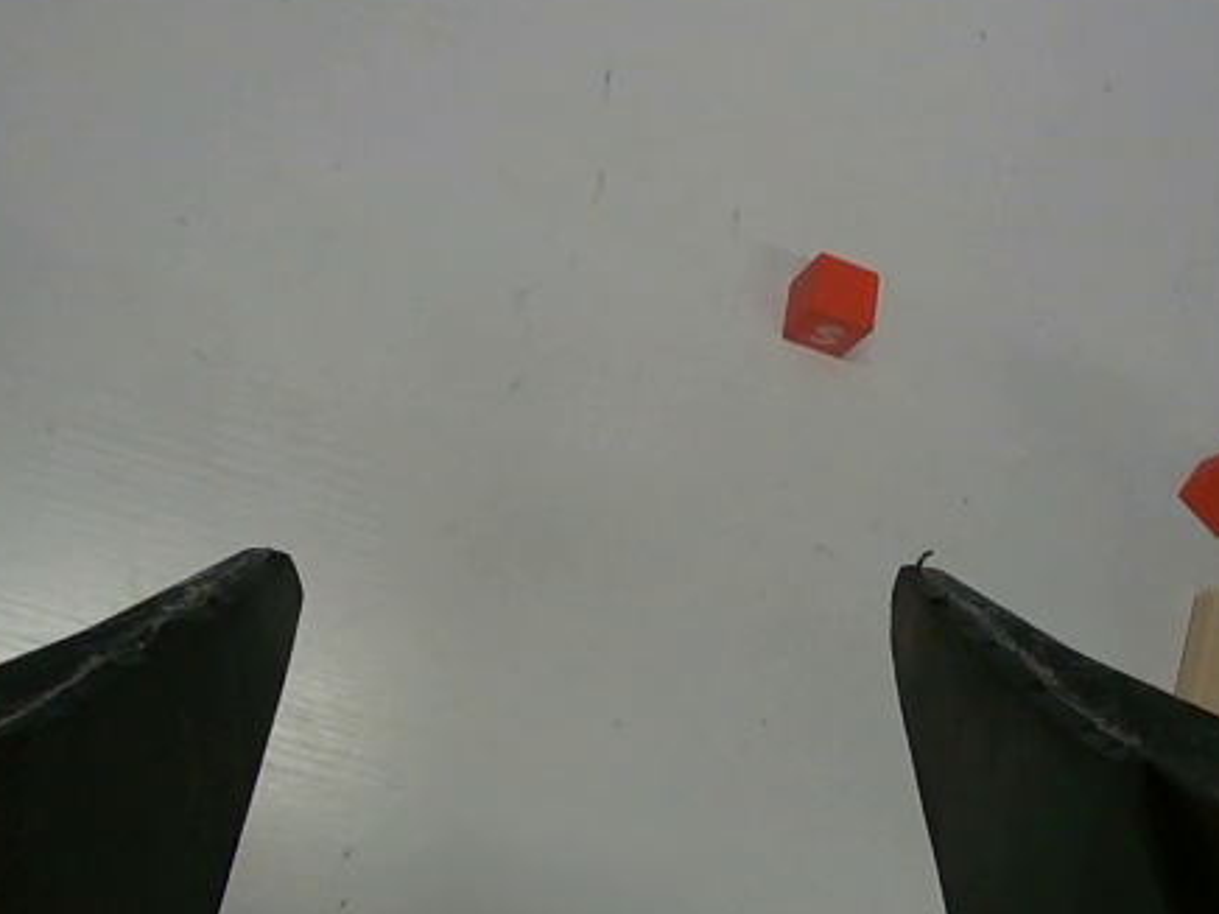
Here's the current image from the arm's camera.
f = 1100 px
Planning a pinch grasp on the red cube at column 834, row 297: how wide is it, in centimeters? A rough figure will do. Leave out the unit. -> 4
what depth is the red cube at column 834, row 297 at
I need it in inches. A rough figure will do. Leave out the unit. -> 18
